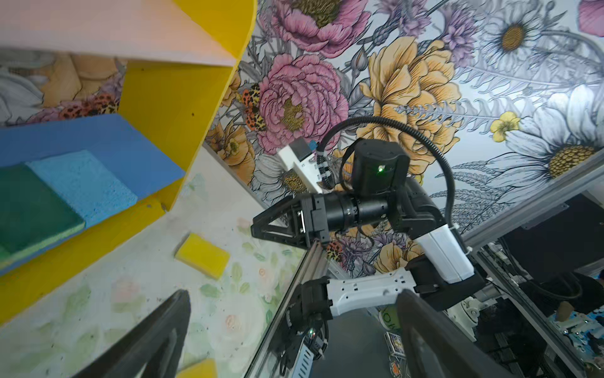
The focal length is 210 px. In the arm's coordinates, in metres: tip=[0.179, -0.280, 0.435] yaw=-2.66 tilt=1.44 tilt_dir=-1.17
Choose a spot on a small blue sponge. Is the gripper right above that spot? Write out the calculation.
Small blue sponge: at (97, 196)
Spot straight below the gripper: below the image
Offset right in the image ≈ -0.187 m
Offset up in the image ≈ 0.214 m
Image right, in the arm's axes = (cos(yaw), sin(yaw)) = (cos(-2.66), sin(-2.66)) = (-0.886, -0.463)
Image up, in the arm's axes = (-sin(yaw), cos(yaw)) = (0.463, -0.886)
Move = offset right × image right + offset up × image up = -0.187 × (-0.886, -0.463) + 0.214 × (0.463, -0.886) = (0.265, -0.103) m
Goal = tip + move = (0.179, -0.280) + (0.265, -0.103) = (0.444, -0.383) m
Distance to move = √(0.265² + (-0.103)²) = 0.284 m
Lined up (within 0.02 m)? 0.284 ≥ 0.02, so no
